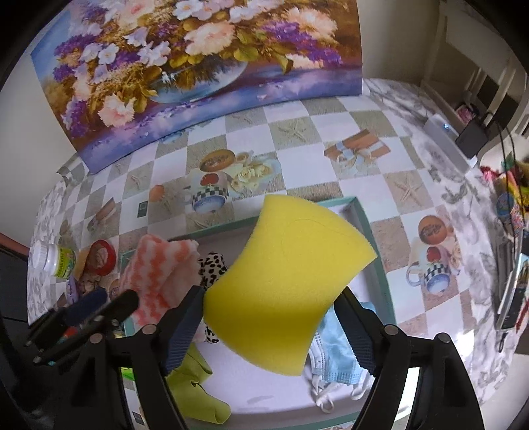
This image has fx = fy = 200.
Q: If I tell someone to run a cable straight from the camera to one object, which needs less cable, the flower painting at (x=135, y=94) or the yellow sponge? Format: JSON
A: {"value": "the yellow sponge"}
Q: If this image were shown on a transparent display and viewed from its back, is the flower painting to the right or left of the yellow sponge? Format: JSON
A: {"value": "right"}
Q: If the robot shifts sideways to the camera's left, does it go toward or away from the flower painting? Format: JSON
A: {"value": "toward"}
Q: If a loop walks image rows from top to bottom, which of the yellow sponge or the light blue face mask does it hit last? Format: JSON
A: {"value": "the light blue face mask"}
